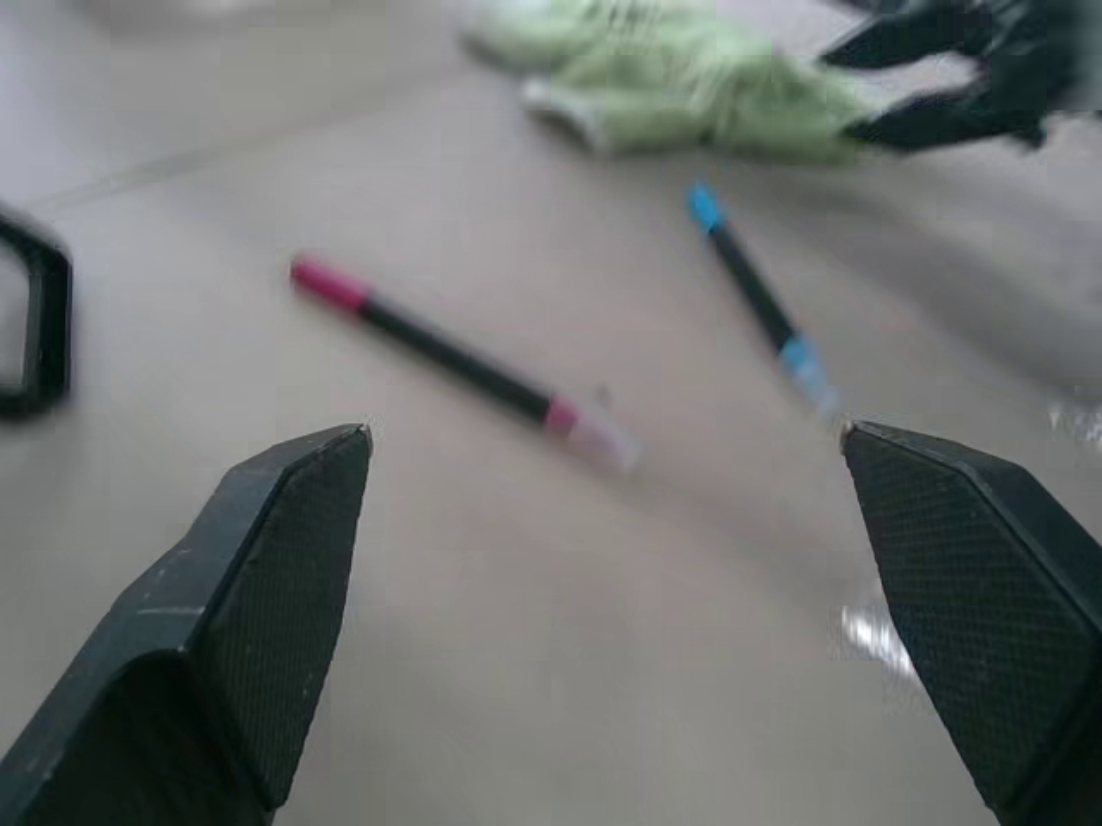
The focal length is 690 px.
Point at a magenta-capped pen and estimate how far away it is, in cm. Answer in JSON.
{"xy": [582, 425], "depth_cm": 22.2}
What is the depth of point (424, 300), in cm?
24.4
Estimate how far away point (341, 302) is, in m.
0.23
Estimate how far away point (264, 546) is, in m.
0.07
